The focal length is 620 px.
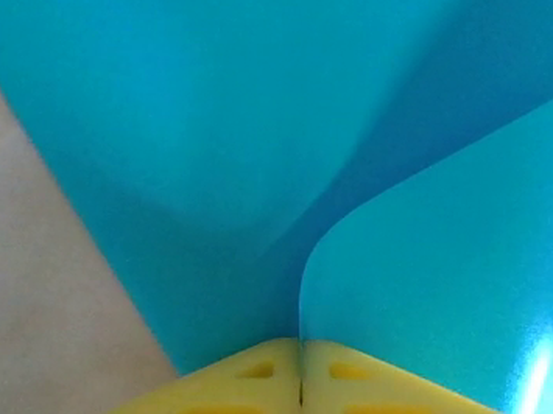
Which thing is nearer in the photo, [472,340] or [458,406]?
[458,406]

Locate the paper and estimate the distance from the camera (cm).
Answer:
[198, 3], 7.8 cm

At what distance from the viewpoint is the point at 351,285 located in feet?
0.320

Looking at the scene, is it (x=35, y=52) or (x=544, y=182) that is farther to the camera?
(x=544, y=182)

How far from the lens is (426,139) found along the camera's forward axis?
97mm

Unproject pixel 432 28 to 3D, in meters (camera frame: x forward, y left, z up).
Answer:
(0.092, -0.024, 0.028)

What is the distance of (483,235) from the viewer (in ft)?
0.345

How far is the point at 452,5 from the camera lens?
93 mm

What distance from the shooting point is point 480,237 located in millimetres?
105

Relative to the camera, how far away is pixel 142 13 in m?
0.076

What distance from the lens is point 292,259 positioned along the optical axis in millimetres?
93

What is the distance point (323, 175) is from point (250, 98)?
0.016m

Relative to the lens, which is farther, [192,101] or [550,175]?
[550,175]

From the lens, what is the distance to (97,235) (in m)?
0.081

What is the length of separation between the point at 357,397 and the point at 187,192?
34 millimetres

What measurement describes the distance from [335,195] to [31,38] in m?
0.047

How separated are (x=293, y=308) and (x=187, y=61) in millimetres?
40

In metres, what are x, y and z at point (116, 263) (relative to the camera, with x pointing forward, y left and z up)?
(0.083, 0.021, -0.007)
